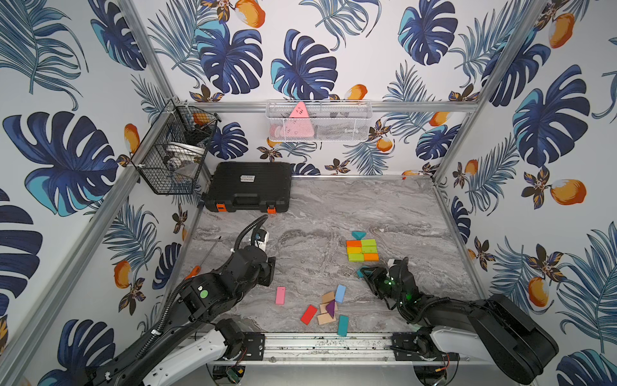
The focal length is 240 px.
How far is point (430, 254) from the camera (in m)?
0.96
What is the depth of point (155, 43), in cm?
79.6
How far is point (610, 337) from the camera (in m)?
0.52
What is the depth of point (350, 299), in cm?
85.9
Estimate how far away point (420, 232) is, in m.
1.04
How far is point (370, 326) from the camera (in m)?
0.81
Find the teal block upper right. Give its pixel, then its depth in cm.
(358, 235), 99.7 cm
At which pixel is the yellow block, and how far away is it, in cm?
(351, 250), 97.2 cm
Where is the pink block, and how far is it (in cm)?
(280, 297), 85.7 cm
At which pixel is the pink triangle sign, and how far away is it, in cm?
(299, 125), 91.7 cm
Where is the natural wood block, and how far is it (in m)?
(324, 318), 0.811 m
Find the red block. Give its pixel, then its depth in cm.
(308, 314), 82.5 cm
